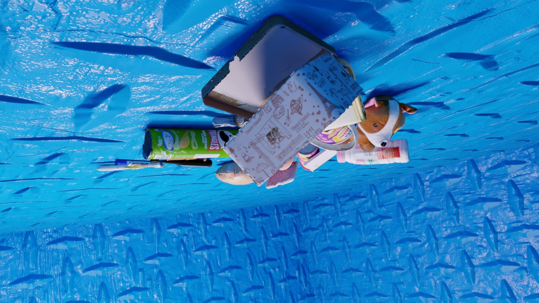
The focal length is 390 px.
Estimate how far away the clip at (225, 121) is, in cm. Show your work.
Edge pixels: (212, 123), (234, 121)
Physical span parallel to the image plane ≈ 4.8 cm
Span in pixels = √((234 - 212)² + (123 - 121)²) = 22 px
Distance from the camera = focal length · physical span / span in pixels = 390 · 4.8 / 22 = 85.1 cm
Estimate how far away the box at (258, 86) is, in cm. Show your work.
Edge pixels: (217, 177), (344, 60)
Physical span parallel to the image plane ≈ 24.6 cm
Span in pixels = √((344 - 217)² + (177 - 60)²) = 173 px
Distance from the camera = focal length · physical span / span in pixels = 390 · 24.6 / 173 = 55.5 cm
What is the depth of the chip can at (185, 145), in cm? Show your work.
Edge pixels: (145, 133), (235, 134)
Physical span parallel to the image plane ≈ 20.5 cm
Span in pixels = √((235 - 145)² + (134 - 133)²) = 90 px
Distance from the camera = focal length · physical span / span in pixels = 390 · 20.5 / 90 = 88.8 cm
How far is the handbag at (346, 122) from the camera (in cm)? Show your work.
Edge pixels: (350, 64), (323, 149)
Physical span parallel to the image plane ≈ 15.7 cm
Span in pixels = √((350 - 323)² + (149 - 64)²) = 89 px
Distance from the camera = focal length · physical span / span in pixels = 390 · 15.7 / 89 = 68.8 cm
